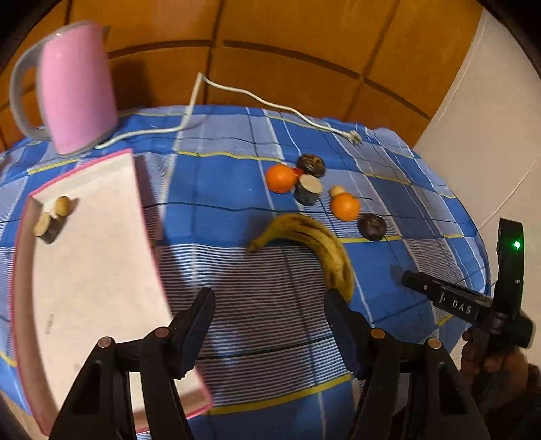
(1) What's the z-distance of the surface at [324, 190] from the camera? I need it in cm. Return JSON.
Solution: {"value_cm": 30.5}
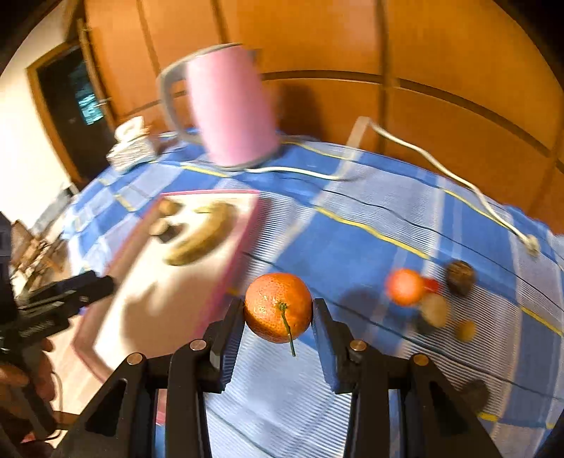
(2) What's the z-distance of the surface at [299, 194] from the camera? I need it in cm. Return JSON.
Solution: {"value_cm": 31.0}
